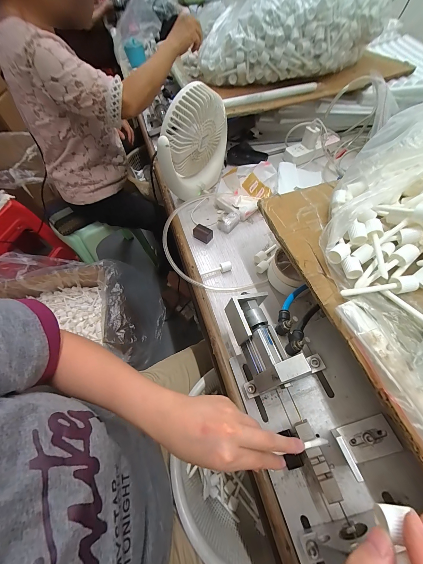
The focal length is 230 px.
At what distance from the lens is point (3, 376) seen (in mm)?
201

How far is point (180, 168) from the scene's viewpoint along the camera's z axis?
0.50 m

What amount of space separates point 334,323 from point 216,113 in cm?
45.7

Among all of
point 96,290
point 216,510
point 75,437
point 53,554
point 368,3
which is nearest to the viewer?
point 53,554

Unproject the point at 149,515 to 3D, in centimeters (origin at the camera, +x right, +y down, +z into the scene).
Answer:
(-8.0, 30.5, 29.9)

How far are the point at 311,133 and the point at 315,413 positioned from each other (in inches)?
25.30

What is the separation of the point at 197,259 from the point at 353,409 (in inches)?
13.80

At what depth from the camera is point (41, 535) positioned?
16.0cm

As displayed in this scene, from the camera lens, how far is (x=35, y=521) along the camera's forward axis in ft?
0.53

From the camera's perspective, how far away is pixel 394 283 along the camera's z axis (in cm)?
25.5

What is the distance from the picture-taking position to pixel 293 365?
259mm

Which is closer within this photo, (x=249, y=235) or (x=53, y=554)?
(x=53, y=554)

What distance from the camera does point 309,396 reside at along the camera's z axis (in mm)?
299

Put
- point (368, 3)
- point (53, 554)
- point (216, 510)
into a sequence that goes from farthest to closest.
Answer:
point (368, 3), point (216, 510), point (53, 554)

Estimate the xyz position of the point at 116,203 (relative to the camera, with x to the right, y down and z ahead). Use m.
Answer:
(-0.363, -0.299, 0.875)

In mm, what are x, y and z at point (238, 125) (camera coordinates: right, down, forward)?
(84, -491, 719)

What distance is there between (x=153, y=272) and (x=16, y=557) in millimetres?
1244

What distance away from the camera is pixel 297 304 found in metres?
0.42

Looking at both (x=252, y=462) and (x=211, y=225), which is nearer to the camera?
(x=252, y=462)

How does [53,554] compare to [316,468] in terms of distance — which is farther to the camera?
[316,468]

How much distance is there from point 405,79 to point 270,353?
2.839 feet

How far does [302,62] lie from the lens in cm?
58.4

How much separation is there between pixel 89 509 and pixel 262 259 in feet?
1.34
